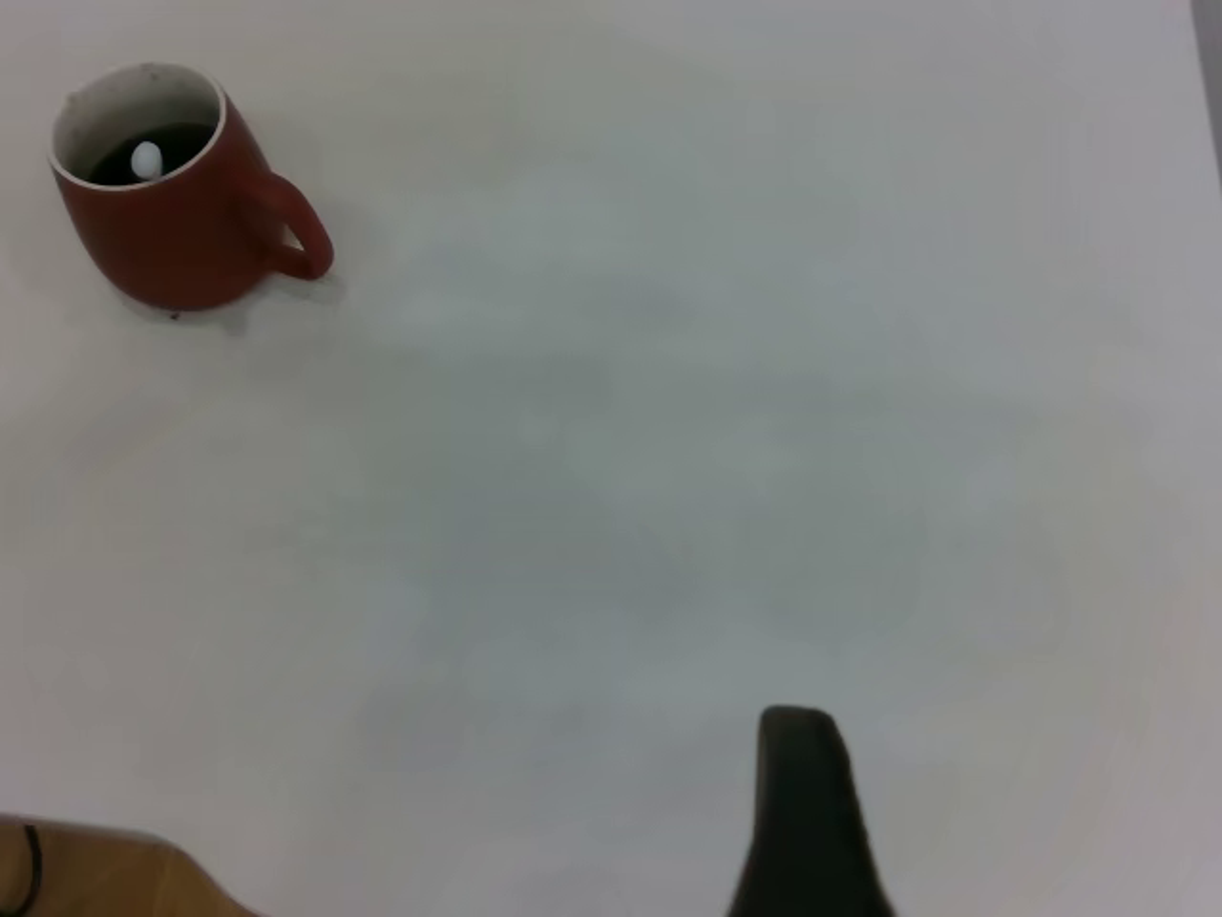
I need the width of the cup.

98 mm

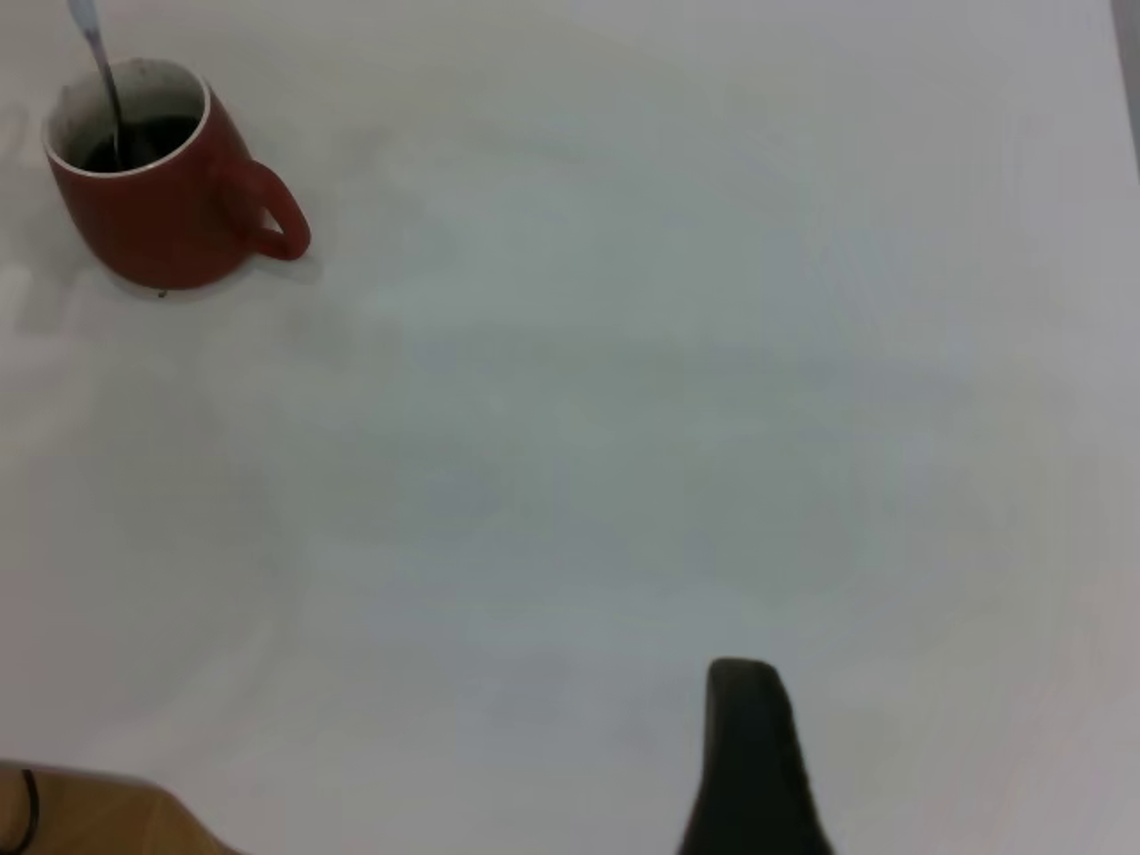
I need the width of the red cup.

94 mm

